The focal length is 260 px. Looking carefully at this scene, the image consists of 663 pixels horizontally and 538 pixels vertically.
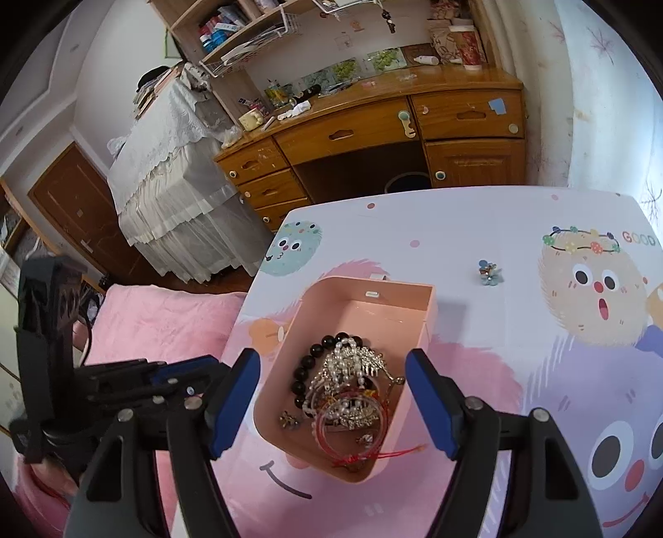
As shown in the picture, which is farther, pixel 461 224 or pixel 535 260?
pixel 461 224

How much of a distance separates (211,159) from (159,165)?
14.00 inches

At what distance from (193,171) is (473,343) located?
1235mm

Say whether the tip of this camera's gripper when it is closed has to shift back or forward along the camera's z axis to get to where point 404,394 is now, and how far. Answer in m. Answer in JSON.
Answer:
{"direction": "forward", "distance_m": 0.042}

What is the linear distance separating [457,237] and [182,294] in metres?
0.841

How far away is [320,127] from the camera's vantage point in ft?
2.335

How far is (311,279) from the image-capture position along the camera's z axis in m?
0.345

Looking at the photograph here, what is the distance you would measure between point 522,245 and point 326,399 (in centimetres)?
27.3

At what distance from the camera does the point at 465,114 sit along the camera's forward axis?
523mm

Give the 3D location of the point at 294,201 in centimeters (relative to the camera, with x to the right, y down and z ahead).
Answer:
(-16.7, -36.2, 105.2)

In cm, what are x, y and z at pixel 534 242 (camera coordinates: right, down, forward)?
(23.9, -5.0, 22.8)

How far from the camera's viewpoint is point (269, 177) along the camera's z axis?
963 millimetres

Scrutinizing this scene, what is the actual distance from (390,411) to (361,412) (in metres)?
0.023

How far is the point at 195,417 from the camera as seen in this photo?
65 millimetres

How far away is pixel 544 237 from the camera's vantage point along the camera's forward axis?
0.737 feet

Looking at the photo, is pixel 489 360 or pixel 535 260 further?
pixel 535 260

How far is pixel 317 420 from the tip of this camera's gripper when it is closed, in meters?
0.101

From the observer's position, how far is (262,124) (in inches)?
34.62

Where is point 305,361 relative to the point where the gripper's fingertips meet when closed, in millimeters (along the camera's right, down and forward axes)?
(-31, 44, 128)

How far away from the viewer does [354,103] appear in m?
0.604

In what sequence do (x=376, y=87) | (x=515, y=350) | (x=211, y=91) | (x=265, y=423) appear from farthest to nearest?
(x=211, y=91), (x=376, y=87), (x=265, y=423), (x=515, y=350)

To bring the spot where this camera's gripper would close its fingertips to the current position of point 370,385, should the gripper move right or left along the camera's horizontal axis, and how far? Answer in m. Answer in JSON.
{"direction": "right", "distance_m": 0.030}

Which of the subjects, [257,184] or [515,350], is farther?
[257,184]

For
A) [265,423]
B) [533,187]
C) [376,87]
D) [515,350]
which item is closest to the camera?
[515,350]

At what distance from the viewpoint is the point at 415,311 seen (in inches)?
9.87

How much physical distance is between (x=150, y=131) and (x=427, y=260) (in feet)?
5.052

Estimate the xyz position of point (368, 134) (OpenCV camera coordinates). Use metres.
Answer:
(0.109, -0.472, 0.690)
